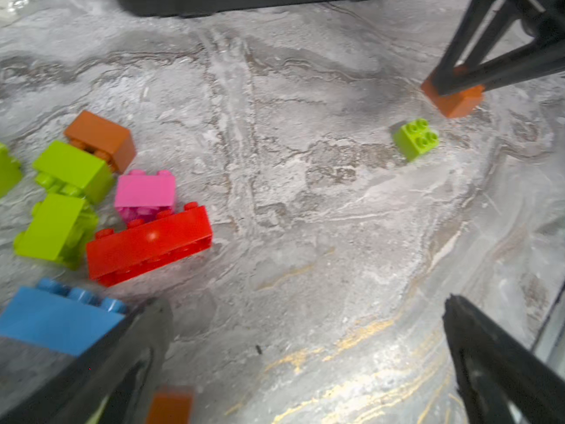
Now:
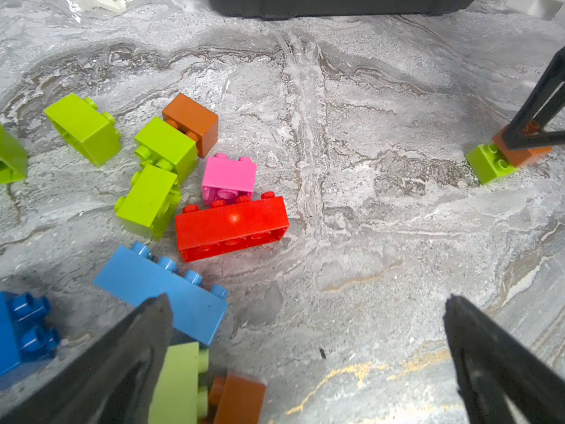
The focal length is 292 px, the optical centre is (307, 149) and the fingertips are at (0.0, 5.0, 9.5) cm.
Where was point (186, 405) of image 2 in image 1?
out of view
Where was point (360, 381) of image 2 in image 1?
[297, 368]
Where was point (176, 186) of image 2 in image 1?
[88, 210]
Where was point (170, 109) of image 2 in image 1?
[72, 130]
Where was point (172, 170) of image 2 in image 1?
[80, 195]
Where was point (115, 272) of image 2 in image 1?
[18, 315]
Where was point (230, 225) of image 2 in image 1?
[149, 243]
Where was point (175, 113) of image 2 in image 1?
[78, 133]
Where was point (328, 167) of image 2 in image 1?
[258, 166]
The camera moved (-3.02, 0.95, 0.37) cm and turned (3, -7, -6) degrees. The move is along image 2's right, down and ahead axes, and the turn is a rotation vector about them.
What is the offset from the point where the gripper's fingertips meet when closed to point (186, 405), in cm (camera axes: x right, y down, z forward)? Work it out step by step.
Same point in image 1: out of view, so can't triangulate
Depth by eye ≈ 12.8 cm
Right of the camera ≈ -5.3 cm
Down from the camera ≈ 10.5 cm
Offset = (right, down, depth) − fingertips = (-5.3, 10.5, 12.8) − (0.0, 5.0, 9.5) = (-5.3, 5.5, 3.3) cm
Is that point where the fingertips would close? no
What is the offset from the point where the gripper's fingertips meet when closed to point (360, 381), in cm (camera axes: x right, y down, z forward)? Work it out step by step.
Same point in image 1: (297, 368)
Lens distortion: small
With the camera's turn undone = (297, 368) rotated by (-3, 7, 6) degrees = (308, 392)
Disparity in x = 308 − 360 = -52 px
Pixels from centre = 308 − 307 = 1 px
Depth = (focal length × move right − pixels from centre × move ahead) / disparity = (292 × (-3.02) − 1 × 0.37) / (-52) = (-881.84 − 0.37) / (-52) = -882.21 / (-52) = 17.0 cm
Right of the camera ≈ 3.1 cm
Down from the camera ≈ 12.7 cm
Offset = (right, down, depth) − fingertips = (3.1, 12.7, 17.0) − (0.0, 5.0, 9.5) = (3.1, 7.7, 7.5) cm
Is that point where the fingertips would close? no
